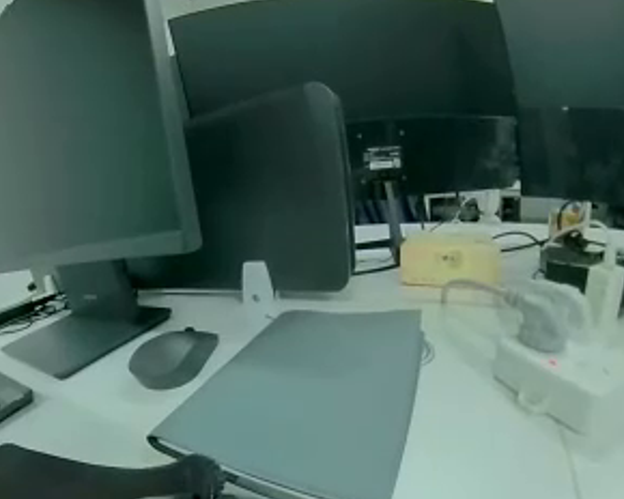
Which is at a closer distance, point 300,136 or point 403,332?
point 403,332

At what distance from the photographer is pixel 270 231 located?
1.365 feet

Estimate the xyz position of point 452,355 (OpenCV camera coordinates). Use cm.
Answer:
(12.6, 8.5, 27.8)

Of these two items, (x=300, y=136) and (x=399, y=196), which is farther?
(x=399, y=196)

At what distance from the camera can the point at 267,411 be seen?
191mm

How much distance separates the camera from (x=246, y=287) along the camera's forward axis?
1.425 ft

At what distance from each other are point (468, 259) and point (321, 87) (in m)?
0.264

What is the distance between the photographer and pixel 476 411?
205 millimetres

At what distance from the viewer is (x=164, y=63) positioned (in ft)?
0.673

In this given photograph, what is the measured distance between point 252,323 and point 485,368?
0.239 metres

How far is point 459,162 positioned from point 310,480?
63.6cm

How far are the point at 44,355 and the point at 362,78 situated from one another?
65.0cm

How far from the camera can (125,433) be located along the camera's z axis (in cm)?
17.9

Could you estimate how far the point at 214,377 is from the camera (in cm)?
23.4

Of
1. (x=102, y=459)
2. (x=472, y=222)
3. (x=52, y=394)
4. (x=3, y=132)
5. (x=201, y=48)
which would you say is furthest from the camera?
(x=472, y=222)

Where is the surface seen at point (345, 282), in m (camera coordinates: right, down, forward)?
(0.040, 0.039, 0.403)

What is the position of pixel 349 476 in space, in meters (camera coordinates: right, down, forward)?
(0.026, 0.110, 0.141)

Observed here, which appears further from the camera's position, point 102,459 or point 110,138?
point 110,138

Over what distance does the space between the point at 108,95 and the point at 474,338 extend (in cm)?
37.3

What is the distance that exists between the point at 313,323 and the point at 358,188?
0.349m

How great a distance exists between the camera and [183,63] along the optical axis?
1.668 ft

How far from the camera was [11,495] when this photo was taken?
0.102 metres

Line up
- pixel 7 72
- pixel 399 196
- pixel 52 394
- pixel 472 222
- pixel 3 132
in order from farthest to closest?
pixel 472 222, pixel 399 196, pixel 3 132, pixel 7 72, pixel 52 394
